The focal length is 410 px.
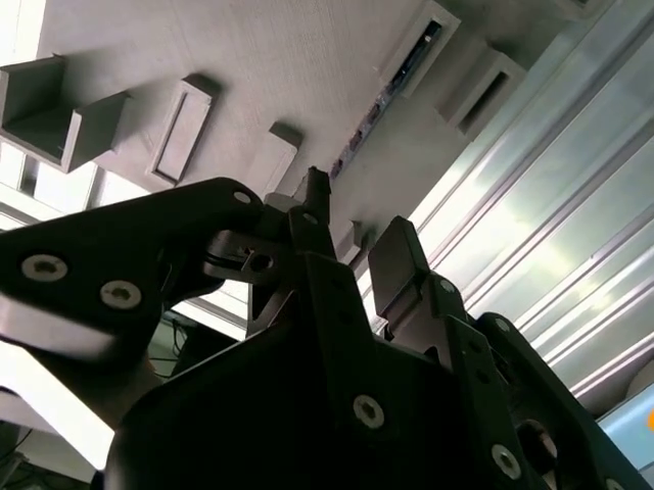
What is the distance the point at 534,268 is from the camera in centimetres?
24.7

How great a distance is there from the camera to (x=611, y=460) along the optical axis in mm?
82

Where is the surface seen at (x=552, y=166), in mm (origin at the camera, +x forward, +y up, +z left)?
(213, 40, -120)

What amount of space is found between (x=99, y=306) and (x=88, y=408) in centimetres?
1.5

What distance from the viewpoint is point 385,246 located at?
0.147 metres

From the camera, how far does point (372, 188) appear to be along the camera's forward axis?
22.2cm

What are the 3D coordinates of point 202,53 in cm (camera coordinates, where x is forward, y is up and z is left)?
(19.2, 9.1, 5.9)

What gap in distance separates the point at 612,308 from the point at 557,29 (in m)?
0.179

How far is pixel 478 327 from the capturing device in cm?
11.9

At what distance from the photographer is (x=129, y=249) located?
76 millimetres

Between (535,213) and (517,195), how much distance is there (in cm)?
1.7

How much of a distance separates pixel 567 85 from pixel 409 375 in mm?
179

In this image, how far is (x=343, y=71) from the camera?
0.192m

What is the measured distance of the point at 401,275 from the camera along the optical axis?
13.0 cm

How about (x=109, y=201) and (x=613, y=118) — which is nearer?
(x=613, y=118)

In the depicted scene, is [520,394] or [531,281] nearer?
[520,394]

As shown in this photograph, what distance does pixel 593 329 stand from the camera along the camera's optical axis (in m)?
0.266

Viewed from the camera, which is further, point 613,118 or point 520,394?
point 613,118

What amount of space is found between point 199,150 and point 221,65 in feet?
0.151

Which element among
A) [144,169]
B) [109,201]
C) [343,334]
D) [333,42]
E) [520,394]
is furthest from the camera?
[109,201]

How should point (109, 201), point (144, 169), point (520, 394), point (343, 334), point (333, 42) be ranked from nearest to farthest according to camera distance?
point (343, 334) → point (520, 394) → point (333, 42) → point (144, 169) → point (109, 201)

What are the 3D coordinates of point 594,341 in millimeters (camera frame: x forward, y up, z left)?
(272, -67, -182)

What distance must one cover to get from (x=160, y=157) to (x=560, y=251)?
233 mm
